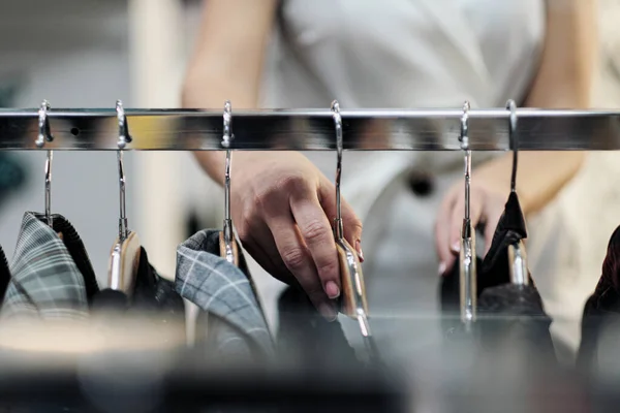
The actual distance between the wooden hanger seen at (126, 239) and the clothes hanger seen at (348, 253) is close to 17cm.
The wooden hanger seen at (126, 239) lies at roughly 78cm from the camera.
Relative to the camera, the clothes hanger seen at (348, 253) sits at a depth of 79cm.
